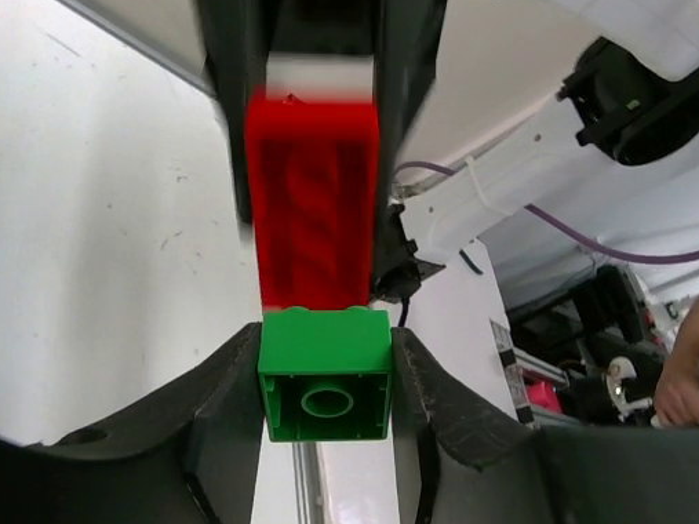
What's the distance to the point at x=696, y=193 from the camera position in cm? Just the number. 228.6
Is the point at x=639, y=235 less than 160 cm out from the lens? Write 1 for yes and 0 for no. 0
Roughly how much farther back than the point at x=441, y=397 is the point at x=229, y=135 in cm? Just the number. 5.2
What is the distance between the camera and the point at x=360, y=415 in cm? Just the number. 14.0
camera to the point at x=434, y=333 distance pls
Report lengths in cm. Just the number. 81.6
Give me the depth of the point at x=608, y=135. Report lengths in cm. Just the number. 41.4
